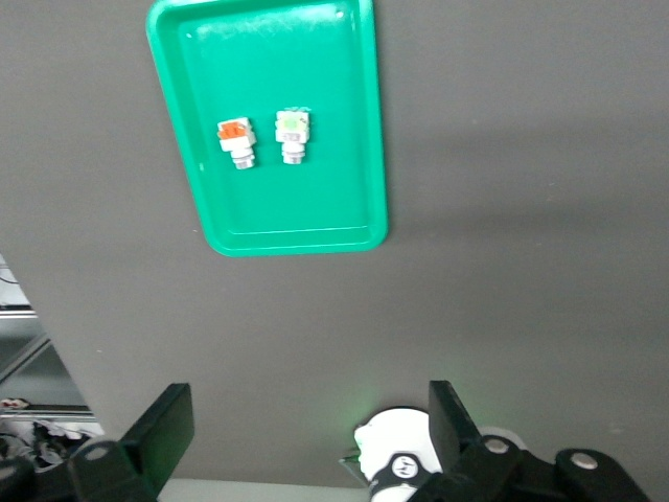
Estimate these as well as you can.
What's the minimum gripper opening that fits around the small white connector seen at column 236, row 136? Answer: 0.046 m.
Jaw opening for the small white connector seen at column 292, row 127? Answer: 0.042 m.
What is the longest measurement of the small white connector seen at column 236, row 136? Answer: 0.065 m.
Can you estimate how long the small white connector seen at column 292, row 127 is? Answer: 0.067 m.
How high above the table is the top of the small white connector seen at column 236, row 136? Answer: 0.029 m.
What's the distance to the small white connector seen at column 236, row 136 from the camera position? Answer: 0.521 m.
